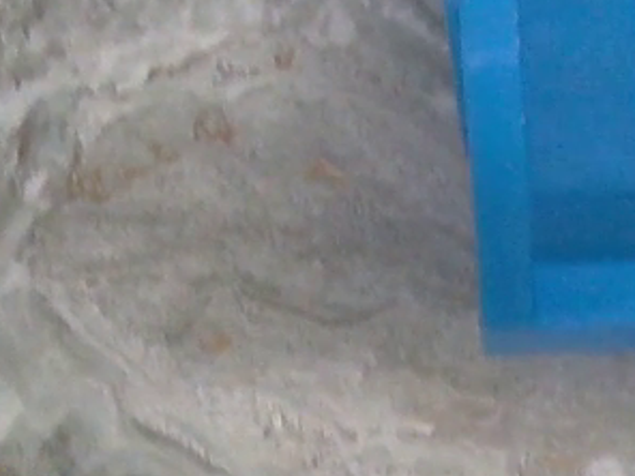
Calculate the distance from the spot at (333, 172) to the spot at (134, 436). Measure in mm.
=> Approximately 99 mm.
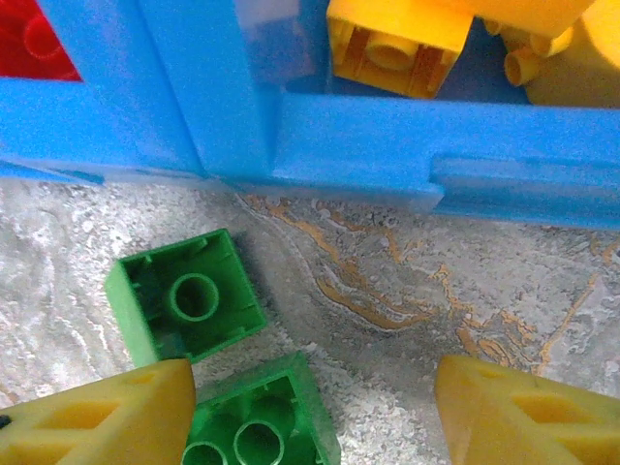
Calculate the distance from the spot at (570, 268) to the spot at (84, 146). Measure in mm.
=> Approximately 127 mm.
